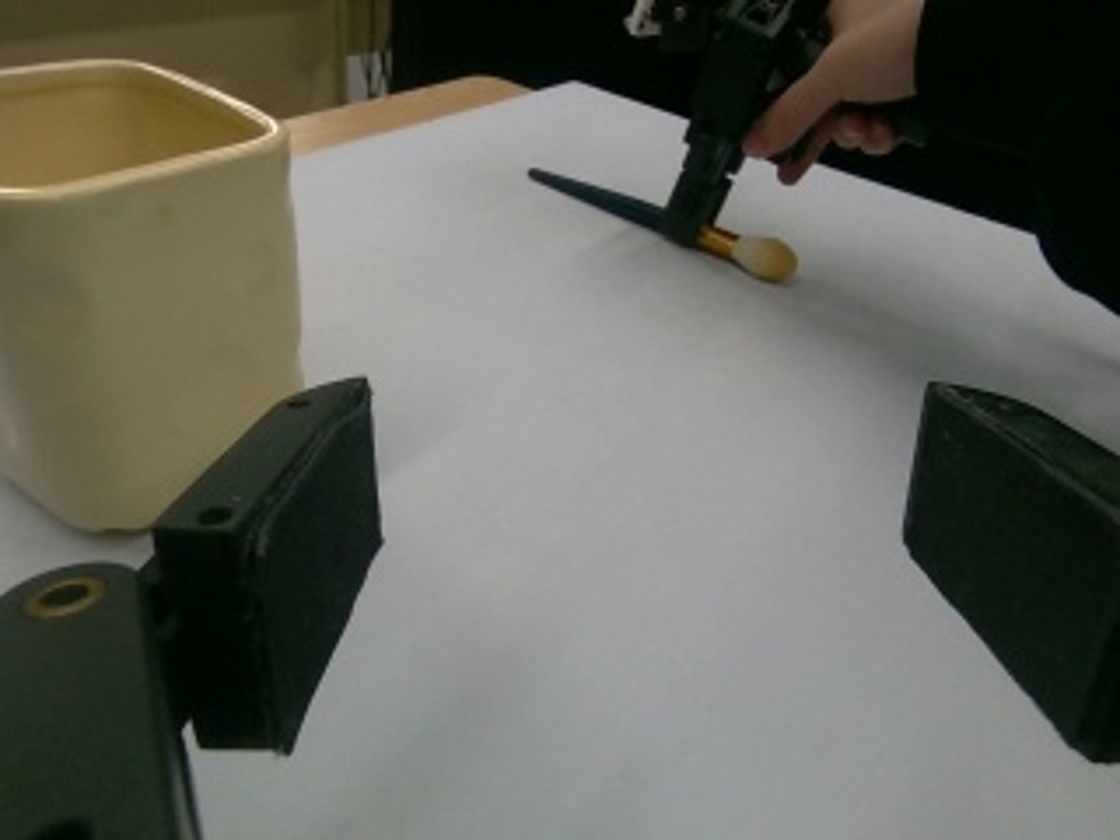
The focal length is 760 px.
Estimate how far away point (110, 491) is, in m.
0.209
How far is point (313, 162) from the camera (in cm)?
46.9
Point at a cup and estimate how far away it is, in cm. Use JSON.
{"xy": [78, 204], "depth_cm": 16.5}
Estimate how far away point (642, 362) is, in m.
0.349
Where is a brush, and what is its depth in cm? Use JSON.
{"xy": [761, 253], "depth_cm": 42.2}
